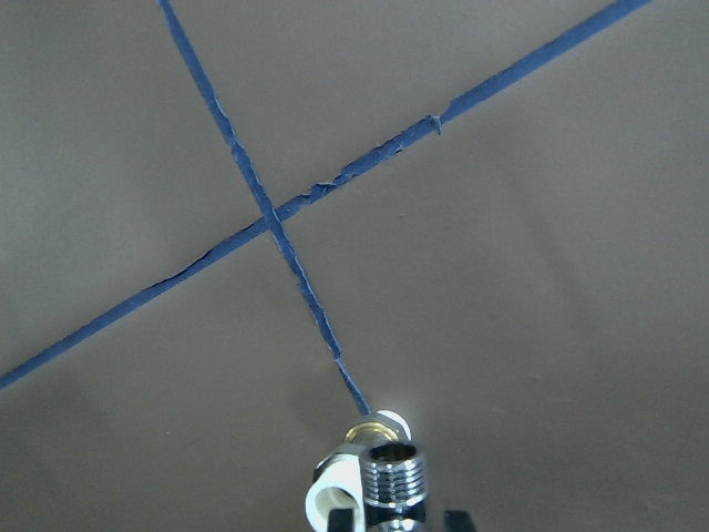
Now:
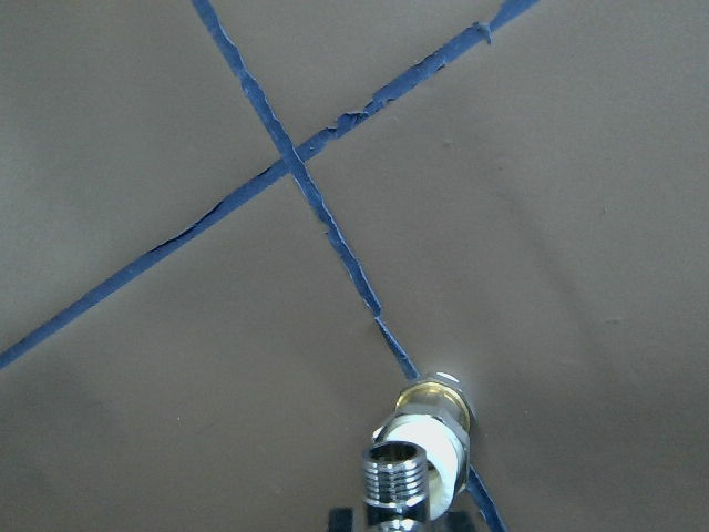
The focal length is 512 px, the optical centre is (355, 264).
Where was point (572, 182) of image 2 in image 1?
[503, 257]
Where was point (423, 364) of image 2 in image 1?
[375, 402]
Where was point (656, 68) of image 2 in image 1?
[577, 165]
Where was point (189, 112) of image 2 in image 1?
[187, 171]
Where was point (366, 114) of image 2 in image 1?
[334, 186]
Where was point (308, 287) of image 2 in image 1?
[281, 329]
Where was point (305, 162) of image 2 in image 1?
[282, 221]
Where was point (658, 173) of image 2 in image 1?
[575, 255]
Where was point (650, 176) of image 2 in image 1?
[569, 258]
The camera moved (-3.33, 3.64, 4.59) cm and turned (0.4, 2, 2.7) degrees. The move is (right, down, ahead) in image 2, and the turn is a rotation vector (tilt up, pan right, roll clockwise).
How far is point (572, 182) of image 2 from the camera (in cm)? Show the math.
Same point in image 1: (503, 257)
Lens distortion: small
Corrected for the turn = (503, 257) rotated by (-0.4, -2, -2.7) degrees = (483, 254)
Shift in x = 483 - 572 = -89 px
Pixels from centre = 483 - 355 = 128 px
Depth = (focal length × move right - pixels from centre × move ahead) / shift = (512 × (-3.33) - 128 × 4.59) / (-89) = (-1704.96 - 587.52) / (-89) = -2292.48 / (-89) = 25.8 cm
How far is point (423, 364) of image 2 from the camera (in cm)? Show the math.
Same point in image 1: (375, 402)
Lens distortion: small
Corrected for the turn = (375, 402) rotated by (-0.4, -2, -2.7) degrees = (364, 405)
Shift in x = 364 - 423 = -59 px
Pixels from centre = 364 - 355 = 9 px
Depth = (focal length × move right - pixels from centre × move ahead) / shift = (512 × (-3.33) - 9 × 4.59) / (-59) = (-1704.96 - 41.31) / (-59) = -1746.27 / (-59) = 29.6 cm
